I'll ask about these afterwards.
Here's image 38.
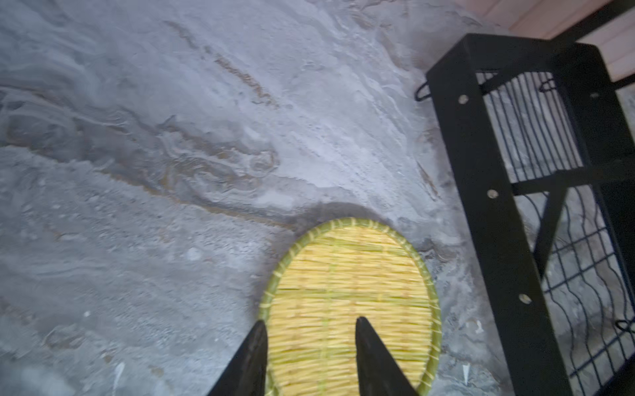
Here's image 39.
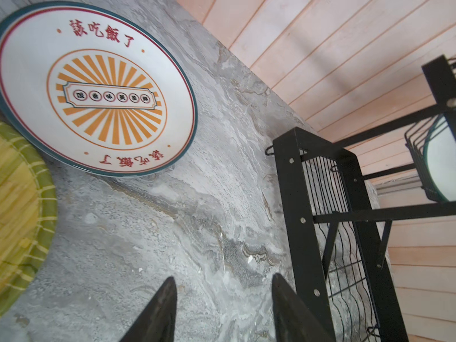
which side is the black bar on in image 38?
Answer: Right.
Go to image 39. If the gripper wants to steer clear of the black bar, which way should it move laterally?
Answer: Left.
